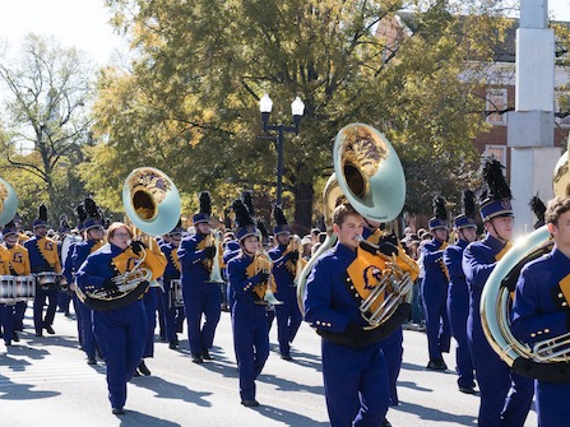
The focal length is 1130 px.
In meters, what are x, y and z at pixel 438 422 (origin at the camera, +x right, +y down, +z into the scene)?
(1.43, 1.96, 10.51)

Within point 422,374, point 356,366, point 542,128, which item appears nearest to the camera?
point 356,366

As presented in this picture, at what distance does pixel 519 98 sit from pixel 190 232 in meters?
8.61

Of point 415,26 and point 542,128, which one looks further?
point 415,26

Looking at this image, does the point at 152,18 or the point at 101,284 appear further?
the point at 152,18

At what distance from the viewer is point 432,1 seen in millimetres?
35456

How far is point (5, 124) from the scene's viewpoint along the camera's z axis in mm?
66138

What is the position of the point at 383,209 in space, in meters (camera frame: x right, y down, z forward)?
(0.71, -0.03, 8.13)

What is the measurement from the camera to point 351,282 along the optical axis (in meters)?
7.78

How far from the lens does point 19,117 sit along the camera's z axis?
6576 cm

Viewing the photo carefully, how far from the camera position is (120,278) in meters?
11.1

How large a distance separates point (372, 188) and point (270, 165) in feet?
84.6

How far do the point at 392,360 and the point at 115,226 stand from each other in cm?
312

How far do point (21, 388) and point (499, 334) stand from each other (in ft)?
26.5

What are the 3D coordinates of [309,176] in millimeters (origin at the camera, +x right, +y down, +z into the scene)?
(745, -1127, 34610)

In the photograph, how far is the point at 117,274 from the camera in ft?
36.5

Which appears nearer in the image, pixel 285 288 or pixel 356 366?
pixel 356 366

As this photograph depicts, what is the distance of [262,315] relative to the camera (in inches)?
481

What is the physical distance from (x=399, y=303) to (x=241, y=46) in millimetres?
26720

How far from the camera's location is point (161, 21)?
114 ft

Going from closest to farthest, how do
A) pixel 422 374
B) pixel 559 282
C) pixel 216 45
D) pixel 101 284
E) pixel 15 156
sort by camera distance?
pixel 559 282, pixel 101 284, pixel 422 374, pixel 216 45, pixel 15 156

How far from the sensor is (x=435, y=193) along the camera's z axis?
39.3 meters

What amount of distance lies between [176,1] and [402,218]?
15.5m
